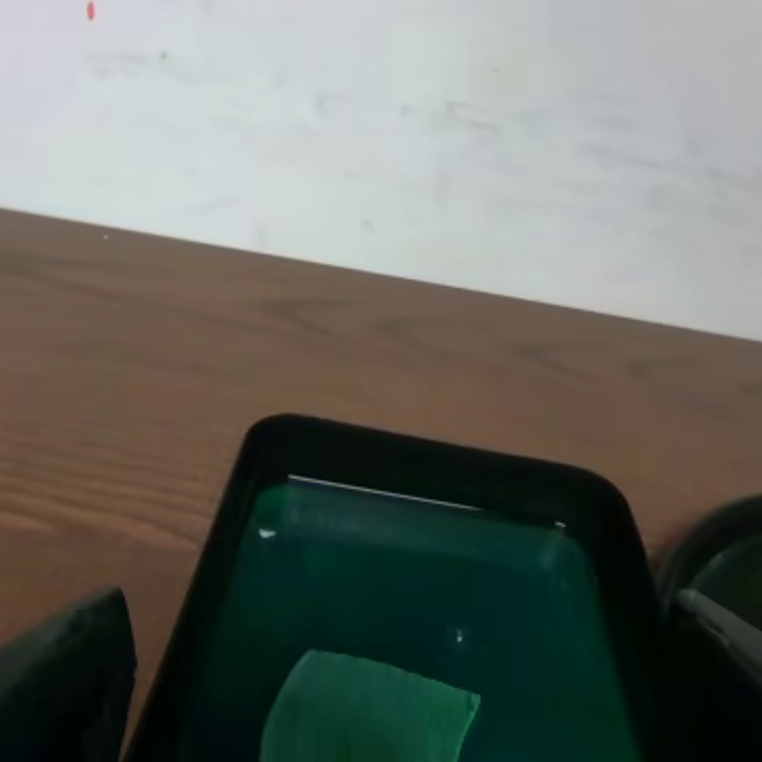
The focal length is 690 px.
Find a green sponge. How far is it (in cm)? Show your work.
Position in the image: (360, 712)
Edge pixels: (274, 705), (477, 705)
Span in pixels = 477 - 274 = 203 px
Real span ≈ 7.0 cm
Depth = focal length × real span / span in pixels = 690 × 7.0 / 203 = 23.8 cm
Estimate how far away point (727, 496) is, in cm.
43.4
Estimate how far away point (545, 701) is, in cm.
27.8
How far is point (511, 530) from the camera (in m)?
0.360
